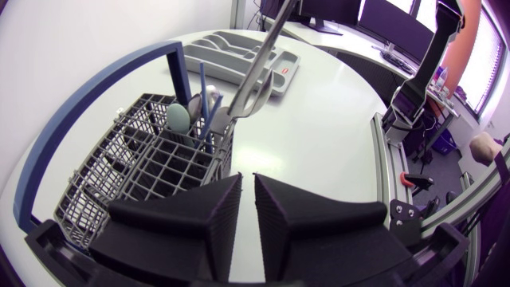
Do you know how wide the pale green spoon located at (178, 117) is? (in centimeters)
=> Probably around 2.4cm.
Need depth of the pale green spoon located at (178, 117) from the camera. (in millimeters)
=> Its depth is about 177mm.
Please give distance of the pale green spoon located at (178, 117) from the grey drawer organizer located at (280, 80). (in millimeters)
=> Roughly 365mm in a straight line.
